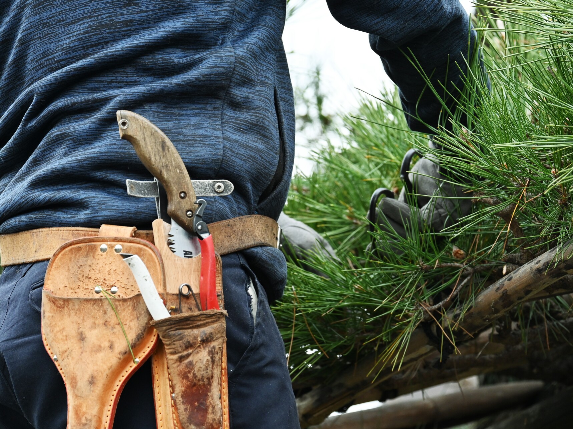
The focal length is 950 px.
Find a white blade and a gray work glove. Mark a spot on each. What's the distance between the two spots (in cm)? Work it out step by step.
White blade: at (146, 288), depth ≈ 96.9 cm
Gray work glove: at (425, 202), depth ≈ 142.3 cm
Gap across the image ≈ 34.3 cm
Depth gap = 142.3 − 96.9 = 45.4 cm
Distance = √(gap across the image² + depth gap²) = √(34.3² + 45.4²) = 56.9 cm
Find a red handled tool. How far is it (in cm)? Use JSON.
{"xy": [206, 261], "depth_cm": 99.7}
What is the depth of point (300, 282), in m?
1.446
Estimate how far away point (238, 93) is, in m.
1.077
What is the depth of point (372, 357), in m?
1.480
